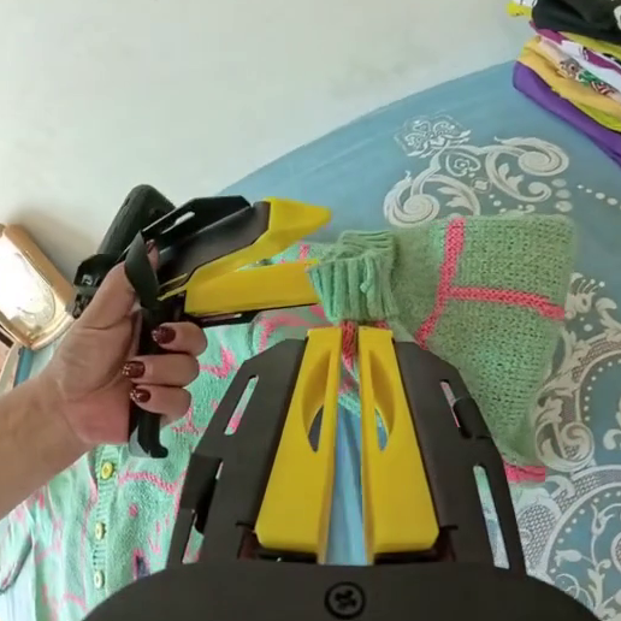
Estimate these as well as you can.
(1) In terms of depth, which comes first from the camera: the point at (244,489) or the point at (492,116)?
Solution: point at (244,489)
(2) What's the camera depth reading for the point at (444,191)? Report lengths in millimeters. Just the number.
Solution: 380
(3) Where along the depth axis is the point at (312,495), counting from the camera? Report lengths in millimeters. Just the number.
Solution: 64
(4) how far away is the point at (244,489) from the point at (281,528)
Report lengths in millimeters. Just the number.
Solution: 12
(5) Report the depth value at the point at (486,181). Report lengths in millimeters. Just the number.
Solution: 357
